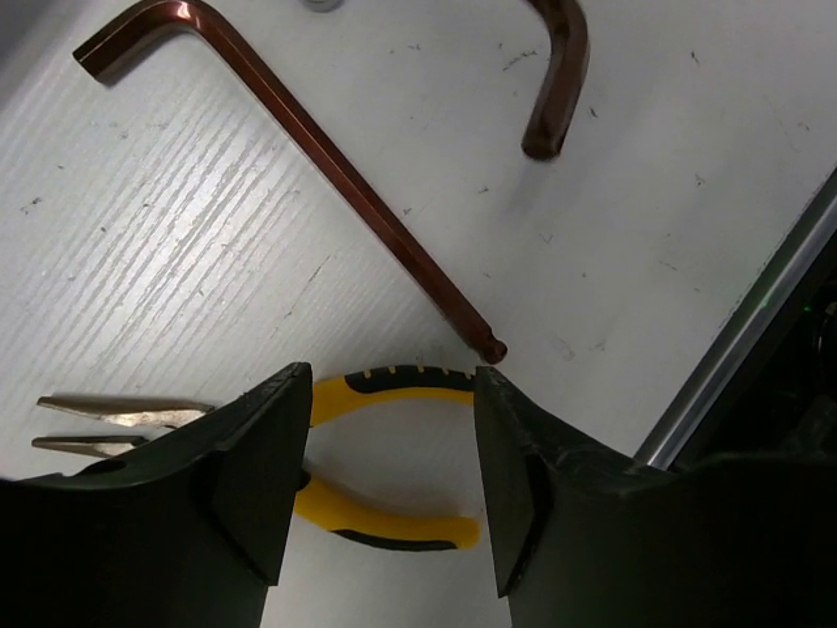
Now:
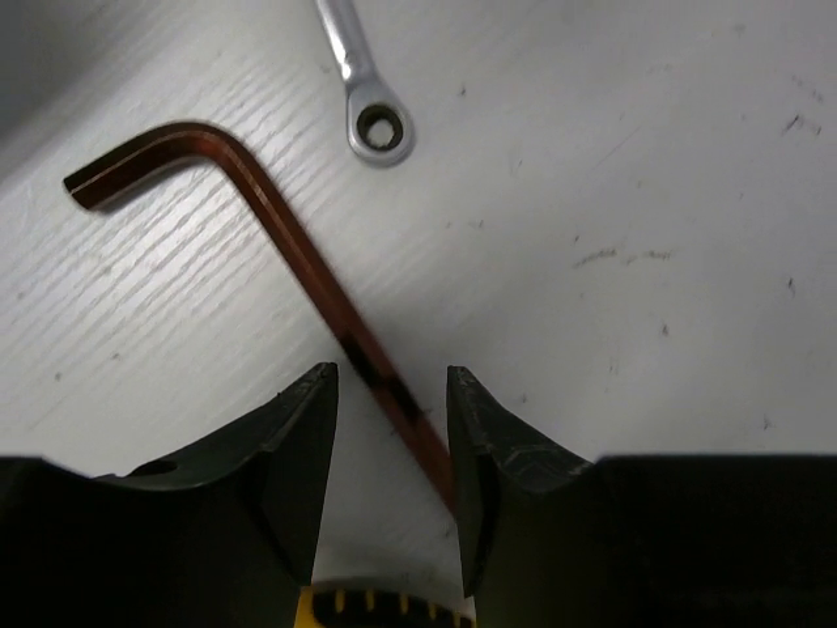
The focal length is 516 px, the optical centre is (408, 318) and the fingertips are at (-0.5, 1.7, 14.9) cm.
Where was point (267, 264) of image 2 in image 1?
[250, 111]
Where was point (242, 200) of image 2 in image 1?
[220, 59]
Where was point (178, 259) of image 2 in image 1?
[179, 117]
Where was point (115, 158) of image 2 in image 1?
[111, 29]
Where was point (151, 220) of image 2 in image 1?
[151, 86]
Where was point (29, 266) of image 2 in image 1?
[61, 135]
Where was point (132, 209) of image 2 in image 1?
[134, 77]
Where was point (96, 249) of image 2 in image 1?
[111, 114]
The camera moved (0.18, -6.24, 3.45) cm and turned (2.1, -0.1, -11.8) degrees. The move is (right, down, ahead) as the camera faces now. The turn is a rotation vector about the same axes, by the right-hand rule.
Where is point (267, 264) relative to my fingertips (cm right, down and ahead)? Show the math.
In image 1: (250, 111)
Lens distortion: small
With the camera's turn undone = (250, 111) rotated by (-2.1, 0.1, 11.8) degrees = (296, 105)
Disparity in y = 105 - 264 = -159 px
Pixels from centre = 105 - 318 = -213 px
Depth = (focal length * move down - pixels from centre * move ahead) / disparity = (516 * (-6.24) - (-213) * 3.45) / (-159) = (-3219.84 - (-734.85)) / (-159) = -2484.99 / (-159) = 15.6 cm
Right of the camera = (x - centre x) * depth / focal length = (267 - 408) * 15.6 / 516 = -4.3 cm
Down from the camera = (y - centre y) * depth / focal length = (264 - 318) * 15.6 / 516 = -1.6 cm
Offset = (right, down, depth) - fingertips = (-4.3, -1.6, 15.6) - (-0.5, 1.7, 14.9) = (-3.8, -3.3, 0.7) cm
Between the fingers? no
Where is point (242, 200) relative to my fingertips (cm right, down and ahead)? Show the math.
In image 1: (220, 59)
Lens distortion: small
With the camera's turn undone = (220, 59) rotated by (-2.1, 0.1, 11.8) degrees = (278, 50)
Disparity in y = 50 - 200 = -150 px
Pixels from centre = 50 - 318 = -268 px
Depth = (focal length * move down - pixels from centre * move ahead) / disparity = (516 * (-6.24) - (-268) * 3.45) / (-150) = (-3219.84 - (-924.6)) / (-150) = -2295.24 / (-150) = 15.3 cm
Right of the camera = (x - centre x) * depth / focal length = (242 - 408) * 15.3 / 516 = -4.9 cm
Down from the camera = (y - centre y) * depth / focal length = (200 - 318) * 15.3 / 516 = -3.5 cm
Offset = (right, down, depth) - fingertips = (-4.9, -3.5, 15.3) - (-0.5, 1.7, 14.9) = (-4.4, -5.2, 0.4) cm
Between the fingers? no
